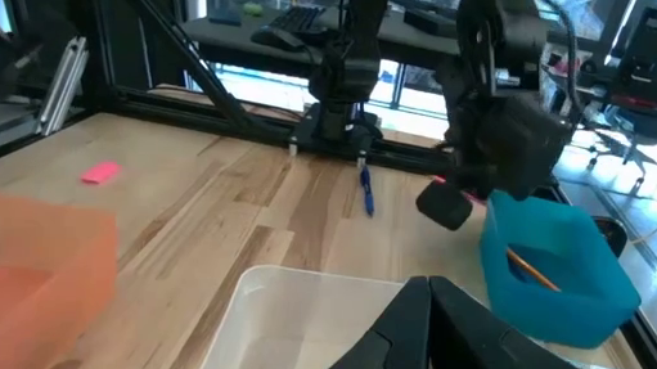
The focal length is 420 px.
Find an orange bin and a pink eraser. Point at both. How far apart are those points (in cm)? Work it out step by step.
Orange bin: at (43, 244), depth ≈ 34.6 cm
Pink eraser: at (103, 171), depth ≈ 50.5 cm
Offset across the image ≈ 10.1 cm
Depth offset = 50.5 − 34.6 = 15.9 cm
Total distance = √(offset across the image² + depth offset²) = √(10.1² + 15.9²) = 18.8 cm
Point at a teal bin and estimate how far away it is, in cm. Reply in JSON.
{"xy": [574, 316], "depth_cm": 39.2}
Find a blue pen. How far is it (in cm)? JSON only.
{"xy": [365, 171], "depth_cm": 62.6}
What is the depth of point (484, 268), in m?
0.485
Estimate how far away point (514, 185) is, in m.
0.418
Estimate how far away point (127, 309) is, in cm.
34.1
